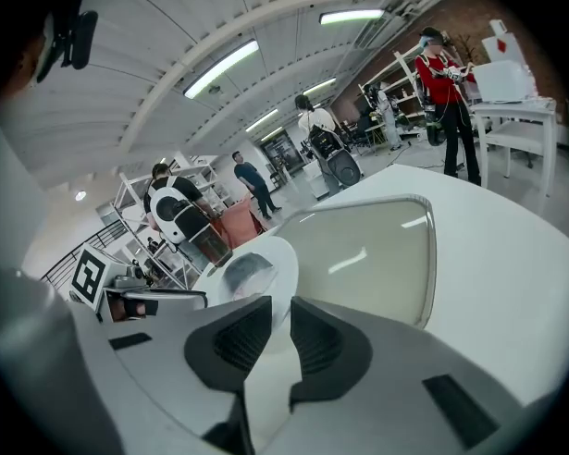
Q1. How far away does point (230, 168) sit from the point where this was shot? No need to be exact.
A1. ~16 ft

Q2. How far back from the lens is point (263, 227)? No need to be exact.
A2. ~6 ft

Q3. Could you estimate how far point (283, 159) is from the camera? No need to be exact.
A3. ~17 ft

